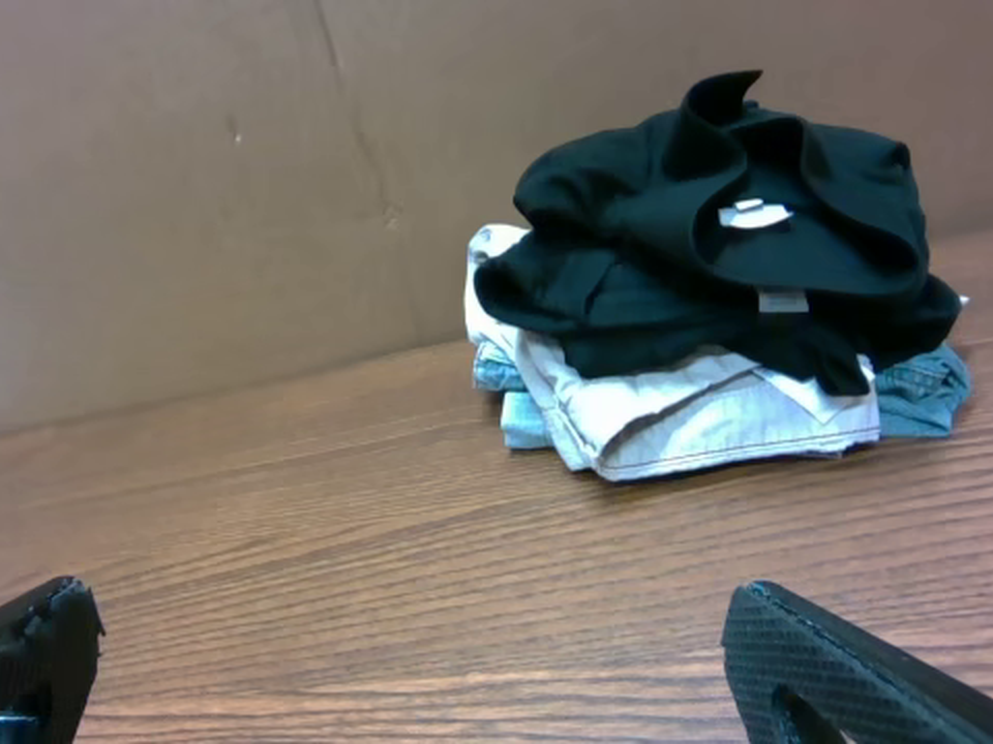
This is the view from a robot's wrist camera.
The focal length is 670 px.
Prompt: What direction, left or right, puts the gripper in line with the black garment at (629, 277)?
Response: right

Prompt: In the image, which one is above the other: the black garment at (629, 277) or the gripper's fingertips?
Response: the black garment at (629, 277)

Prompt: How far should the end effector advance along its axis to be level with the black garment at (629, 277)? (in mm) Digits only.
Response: 283

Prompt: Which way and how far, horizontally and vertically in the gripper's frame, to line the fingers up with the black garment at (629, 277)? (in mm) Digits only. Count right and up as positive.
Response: (118, -35)

